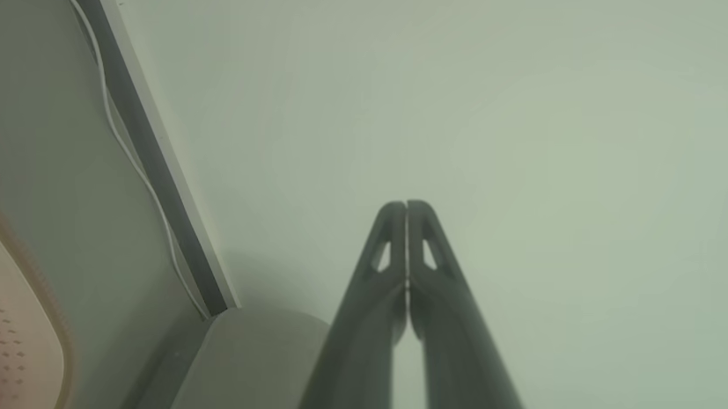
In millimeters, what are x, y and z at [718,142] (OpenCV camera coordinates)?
(547, -95, 595)

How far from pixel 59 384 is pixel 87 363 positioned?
25.6 cm

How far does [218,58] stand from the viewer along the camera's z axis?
0.674 meters

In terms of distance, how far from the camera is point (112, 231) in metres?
0.729

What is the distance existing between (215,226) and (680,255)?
87.0cm

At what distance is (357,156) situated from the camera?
728 mm

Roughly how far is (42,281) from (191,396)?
0.350m

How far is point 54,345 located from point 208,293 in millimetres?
526

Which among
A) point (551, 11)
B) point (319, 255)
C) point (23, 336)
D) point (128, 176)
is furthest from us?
point (319, 255)

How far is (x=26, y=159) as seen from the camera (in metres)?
0.583

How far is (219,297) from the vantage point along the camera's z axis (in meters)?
0.971

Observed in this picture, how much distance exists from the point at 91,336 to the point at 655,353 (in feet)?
3.405

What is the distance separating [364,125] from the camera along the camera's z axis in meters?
0.693

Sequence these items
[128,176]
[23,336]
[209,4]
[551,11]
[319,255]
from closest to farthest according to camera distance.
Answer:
[23,336]
[551,11]
[209,4]
[128,176]
[319,255]

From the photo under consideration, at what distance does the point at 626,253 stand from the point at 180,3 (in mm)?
839

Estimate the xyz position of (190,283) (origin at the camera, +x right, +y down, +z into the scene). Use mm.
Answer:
(-352, 161, 939)

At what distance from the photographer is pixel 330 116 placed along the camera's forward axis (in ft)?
2.285

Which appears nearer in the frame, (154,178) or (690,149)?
(690,149)

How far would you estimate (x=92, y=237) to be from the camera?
0.692 m

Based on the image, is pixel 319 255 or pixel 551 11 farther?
pixel 319 255

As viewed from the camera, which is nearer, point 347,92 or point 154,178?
point 347,92

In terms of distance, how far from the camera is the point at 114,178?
73.5cm

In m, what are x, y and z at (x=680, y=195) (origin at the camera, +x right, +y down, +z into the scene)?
(0.525, -0.013, 0.655)
